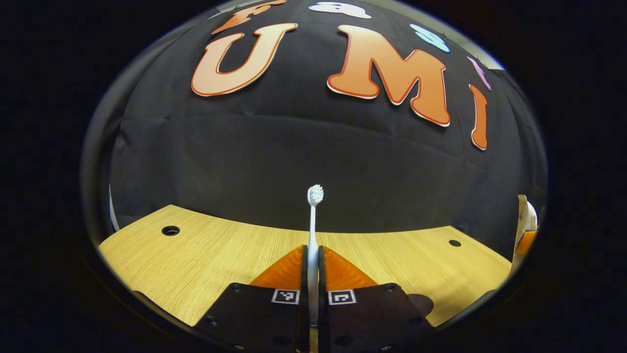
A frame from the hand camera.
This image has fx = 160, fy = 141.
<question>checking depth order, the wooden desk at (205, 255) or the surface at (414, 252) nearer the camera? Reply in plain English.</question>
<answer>In the comparison between the wooden desk at (205, 255) and the surface at (414, 252), the closer to the camera is the wooden desk at (205, 255).</answer>
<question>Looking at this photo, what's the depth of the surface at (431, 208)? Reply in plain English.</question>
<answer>The surface at (431, 208) has a depth from the camera of 0.426 metres.</answer>
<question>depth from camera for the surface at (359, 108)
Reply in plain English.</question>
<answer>Looking through the camera, the surface at (359, 108) is about 0.320 metres away.</answer>
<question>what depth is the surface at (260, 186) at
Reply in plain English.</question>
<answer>The surface at (260, 186) sits 0.374 metres from the camera.</answer>
